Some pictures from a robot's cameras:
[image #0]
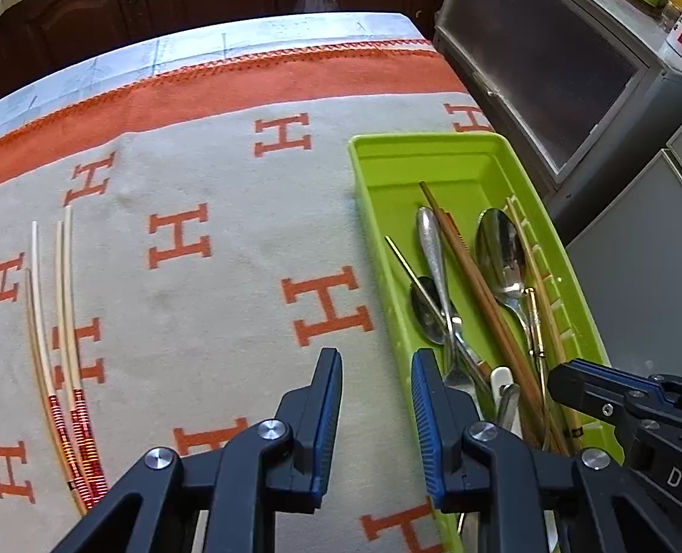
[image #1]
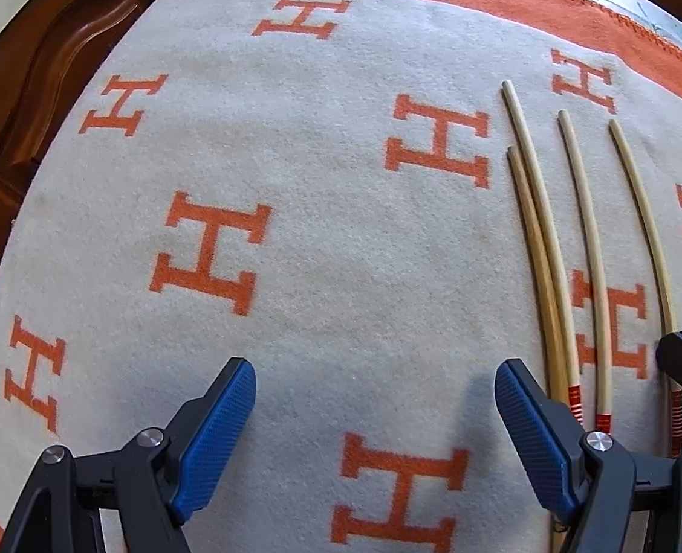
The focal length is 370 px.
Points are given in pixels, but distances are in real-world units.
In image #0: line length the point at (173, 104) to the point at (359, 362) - 283 mm
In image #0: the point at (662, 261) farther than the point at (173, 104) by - 119 mm
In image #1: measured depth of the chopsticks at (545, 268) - 133 mm
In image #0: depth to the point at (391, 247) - 240 mm
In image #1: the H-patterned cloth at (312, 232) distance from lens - 144 mm
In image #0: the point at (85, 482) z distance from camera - 163 mm
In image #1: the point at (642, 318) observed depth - 130 mm
